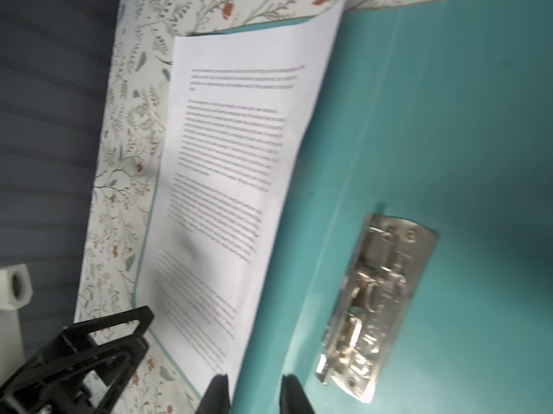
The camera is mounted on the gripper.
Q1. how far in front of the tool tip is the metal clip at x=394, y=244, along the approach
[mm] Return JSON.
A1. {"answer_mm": 71}

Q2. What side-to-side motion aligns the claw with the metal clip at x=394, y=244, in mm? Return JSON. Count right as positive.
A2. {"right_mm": 77}

